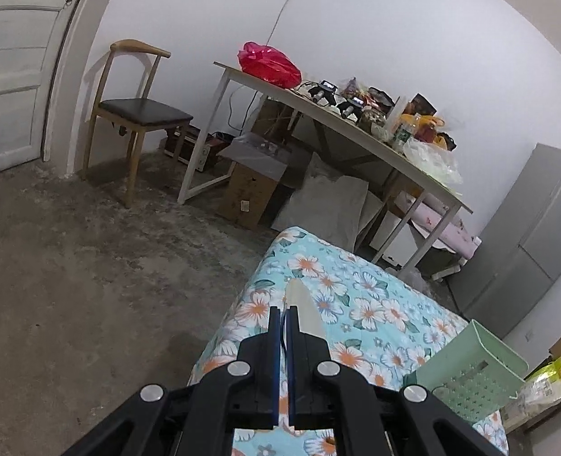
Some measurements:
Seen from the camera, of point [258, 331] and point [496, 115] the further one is point [496, 115].
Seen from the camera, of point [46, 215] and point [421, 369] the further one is point [46, 215].
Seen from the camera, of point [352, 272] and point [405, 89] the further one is point [405, 89].
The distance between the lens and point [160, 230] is 1144 mm.
